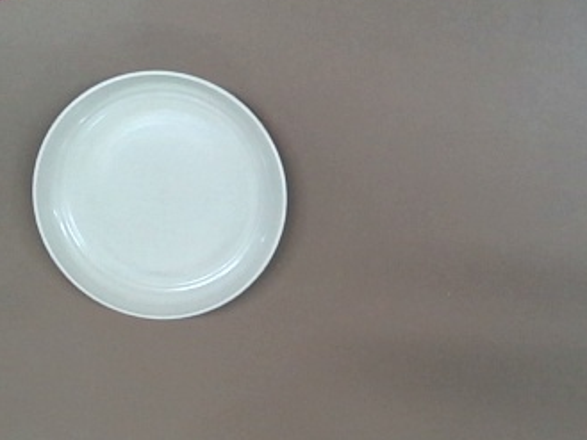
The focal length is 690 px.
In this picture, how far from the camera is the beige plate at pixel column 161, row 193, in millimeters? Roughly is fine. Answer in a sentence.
The depth is 559 mm.

